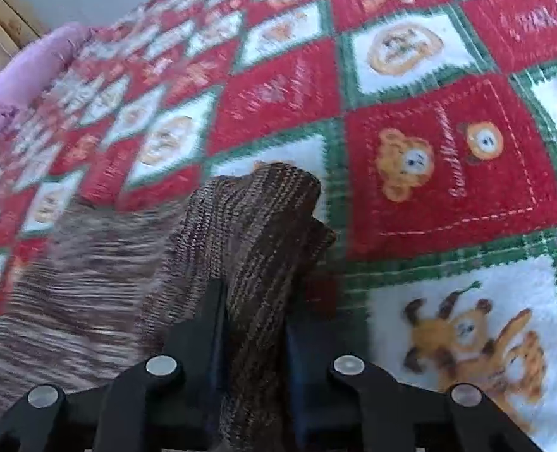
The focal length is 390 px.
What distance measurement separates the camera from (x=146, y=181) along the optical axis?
0.903 feet

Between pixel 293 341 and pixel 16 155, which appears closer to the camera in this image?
pixel 293 341

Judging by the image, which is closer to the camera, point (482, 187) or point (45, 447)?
point (45, 447)

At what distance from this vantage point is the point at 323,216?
0.177 m

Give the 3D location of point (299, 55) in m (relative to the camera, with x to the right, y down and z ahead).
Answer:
(0.017, -0.126, 0.268)

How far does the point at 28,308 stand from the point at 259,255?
0.512 ft

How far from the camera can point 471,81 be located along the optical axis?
0.574ft

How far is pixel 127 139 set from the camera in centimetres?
35.7

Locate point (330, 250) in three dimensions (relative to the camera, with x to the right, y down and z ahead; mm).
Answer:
(22, 11, 165)

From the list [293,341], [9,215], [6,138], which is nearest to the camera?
[293,341]

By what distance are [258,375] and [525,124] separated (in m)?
0.152

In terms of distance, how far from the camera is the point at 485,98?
0.165 meters

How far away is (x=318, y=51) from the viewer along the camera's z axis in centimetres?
25.9

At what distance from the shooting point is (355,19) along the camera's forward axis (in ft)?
0.856

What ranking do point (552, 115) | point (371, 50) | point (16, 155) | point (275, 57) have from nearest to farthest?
point (552, 115) < point (371, 50) < point (275, 57) < point (16, 155)

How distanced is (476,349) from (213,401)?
87 millimetres

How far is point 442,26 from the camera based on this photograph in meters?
0.210

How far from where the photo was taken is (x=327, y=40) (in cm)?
26.2

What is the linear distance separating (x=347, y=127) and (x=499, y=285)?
11.7 centimetres

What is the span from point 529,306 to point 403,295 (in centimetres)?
4.8

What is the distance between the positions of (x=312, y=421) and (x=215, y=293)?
0.050m

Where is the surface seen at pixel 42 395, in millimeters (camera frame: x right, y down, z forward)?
(-47, 36, 63)

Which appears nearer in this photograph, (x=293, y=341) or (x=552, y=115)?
(x=293, y=341)
